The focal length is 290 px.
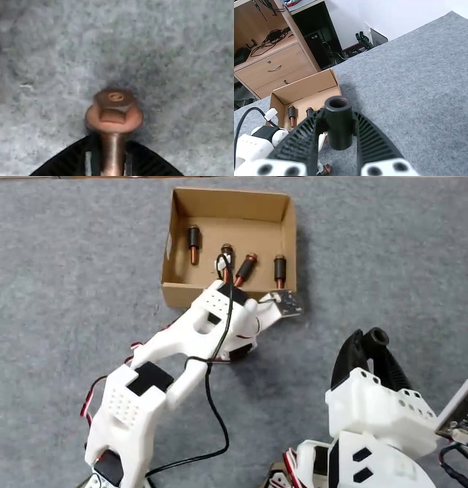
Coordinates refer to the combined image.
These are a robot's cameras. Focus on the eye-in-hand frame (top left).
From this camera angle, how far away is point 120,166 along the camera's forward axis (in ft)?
0.401

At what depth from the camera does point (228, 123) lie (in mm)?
129

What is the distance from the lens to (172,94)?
0.399 feet

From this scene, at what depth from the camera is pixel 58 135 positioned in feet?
0.417

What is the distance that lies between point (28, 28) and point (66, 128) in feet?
0.146

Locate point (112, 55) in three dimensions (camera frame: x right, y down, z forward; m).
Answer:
(-0.002, -0.013, 0.113)

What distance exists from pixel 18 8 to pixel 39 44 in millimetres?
14

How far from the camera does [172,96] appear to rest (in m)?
0.122

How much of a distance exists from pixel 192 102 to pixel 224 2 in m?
0.041

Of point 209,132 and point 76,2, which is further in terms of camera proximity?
point 209,132

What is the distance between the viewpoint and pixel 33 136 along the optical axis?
0.416 feet

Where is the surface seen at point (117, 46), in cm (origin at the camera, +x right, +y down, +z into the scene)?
(0.0, -1.6, 11.2)

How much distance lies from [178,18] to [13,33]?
0.199ft

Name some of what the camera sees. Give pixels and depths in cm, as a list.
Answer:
- copper bolt (115,117): 11.0 cm

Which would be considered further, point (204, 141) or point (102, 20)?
point (204, 141)

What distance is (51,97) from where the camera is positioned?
11.9cm

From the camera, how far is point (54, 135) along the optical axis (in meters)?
0.127
